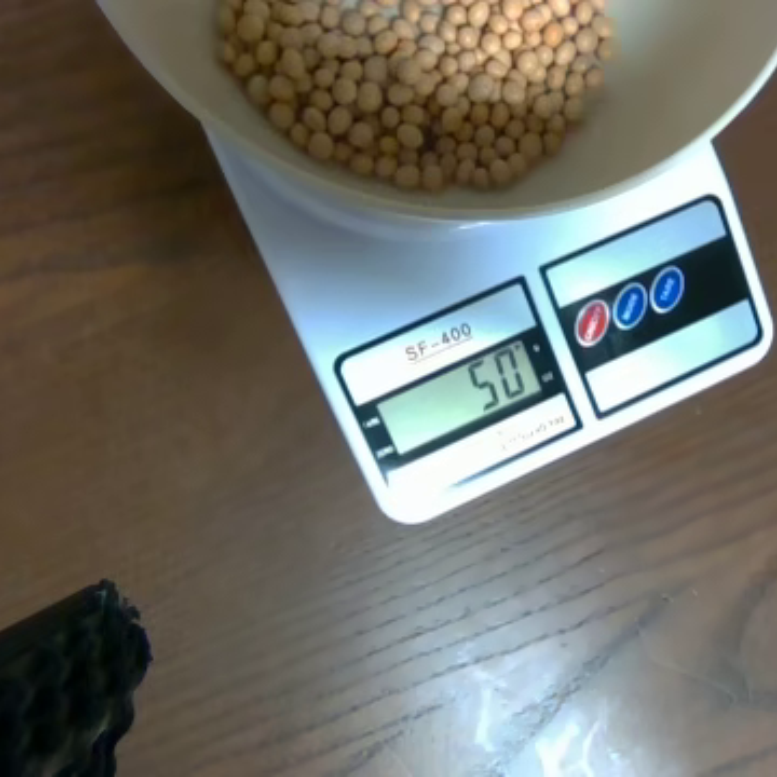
**Compute the distance along the gripper's forward axis from the finger tips to the bowl at (704, 46).**
0.129 meters

**Which one's nearer to the gripper jaws — the scale at (512, 335) or the blue button at (670, 283)?**
the scale

**Where does the bowl at (704, 46) sit, left or right, with respect to the gripper?**
right

**Which direction along the image's vertical axis must the gripper shift to point at the bowl at (704, 46)?**
up

